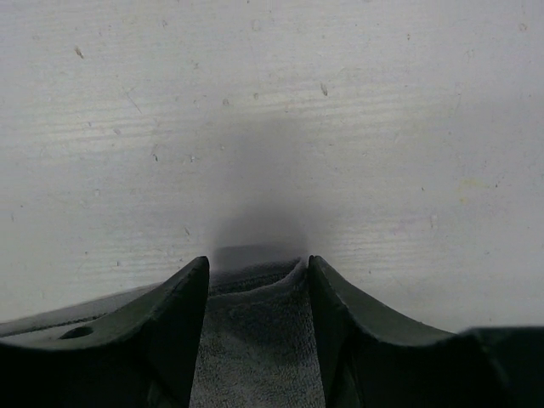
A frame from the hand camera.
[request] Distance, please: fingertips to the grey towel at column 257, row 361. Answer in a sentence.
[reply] The grey towel at column 257, row 361 sits 57 millimeters from the gripper's fingertips.
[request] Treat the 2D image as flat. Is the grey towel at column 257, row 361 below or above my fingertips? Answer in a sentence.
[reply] The grey towel at column 257, row 361 appears below the fingertips in the 2D image.
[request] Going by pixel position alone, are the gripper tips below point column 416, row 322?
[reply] No.
